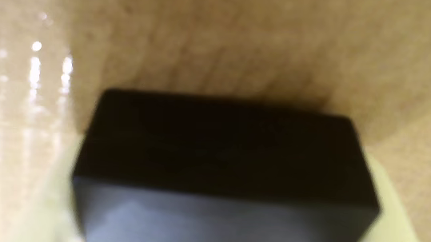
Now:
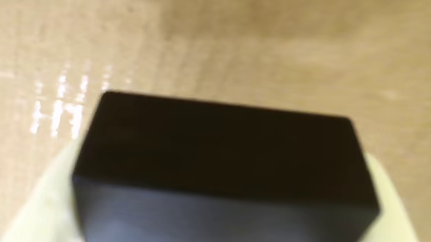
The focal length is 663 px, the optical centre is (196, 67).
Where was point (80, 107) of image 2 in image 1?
[58, 134]
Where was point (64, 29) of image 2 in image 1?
[29, 38]
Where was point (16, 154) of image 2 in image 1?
out of view
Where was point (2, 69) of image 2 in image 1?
out of view
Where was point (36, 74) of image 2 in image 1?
out of view
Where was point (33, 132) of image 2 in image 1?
out of view
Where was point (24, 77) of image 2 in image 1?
out of view
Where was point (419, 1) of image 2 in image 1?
out of view
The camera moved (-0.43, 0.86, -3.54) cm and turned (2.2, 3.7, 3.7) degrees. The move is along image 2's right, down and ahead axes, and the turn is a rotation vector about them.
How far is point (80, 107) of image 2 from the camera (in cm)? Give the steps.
Match in image 1: (58, 134)
Lens distortion: small
With the camera's turn undone = (58, 134) rotated by (-2.2, -3.7, -3.7) degrees = (17, 171)
Shift in y = 171 − 107 = 64 px
Pixels from centre = 171 − 67 = 104 px
Depth = (focal length × move down − pixels from centre × move ahead) / shift = (663 × 0.86 − 104 × (-3.54)) / 64 = (570.18 − (-368.16)) / 64 = 938.34 / 64 = 14.7 cm
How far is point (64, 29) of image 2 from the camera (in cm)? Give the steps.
Match in image 1: (29, 38)
Lens distortion: small
With the camera's turn undone = (29, 38) rotated by (-2.2, -3.7, -3.7) degrees = (-18, 76)
Shift in x = -18 − 64 = -82 px
Pixels from centre = -18 − 196 = -214 px
Depth = (focal length × move right − pixels from centre × move ahead) / shift = (663 × (-0.43) − (-214) × (-3.54)) / (-82) = (-285.09 − 757.56) / (-82) = -1042.65 / (-82) = 12.7 cm
